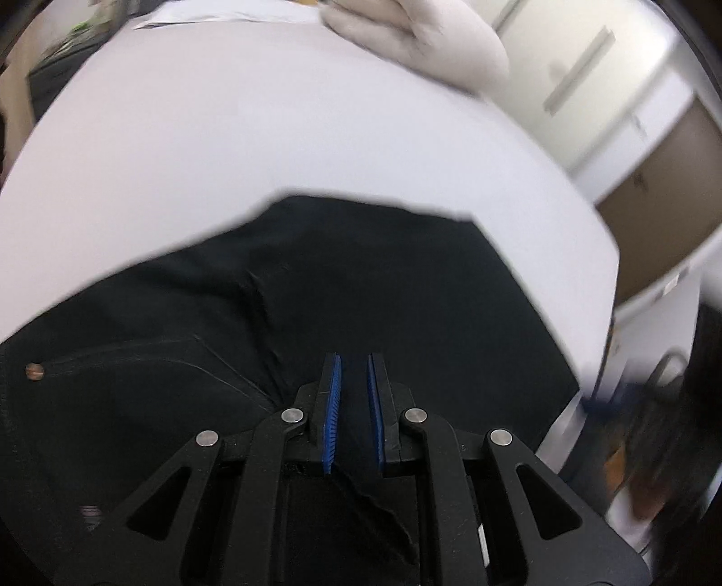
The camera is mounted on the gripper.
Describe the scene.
A black gripper with two blue-lined jaws is held over a dark garment with a stitched pocket, spread on a pale surface with a rounded edge. A bulky, light-colored soft item lies at the far side. The surroundings are blurry, with pale cabinet-like panels at the upper right.

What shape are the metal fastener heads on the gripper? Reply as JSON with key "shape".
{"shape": "round"}

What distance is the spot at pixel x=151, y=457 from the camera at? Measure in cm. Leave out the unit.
10.4

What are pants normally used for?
Pants are worn to cover the legs and lower body.

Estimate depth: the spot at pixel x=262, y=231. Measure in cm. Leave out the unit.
20.3

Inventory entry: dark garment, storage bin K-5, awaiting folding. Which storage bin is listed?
The listed storage bin is K-5.

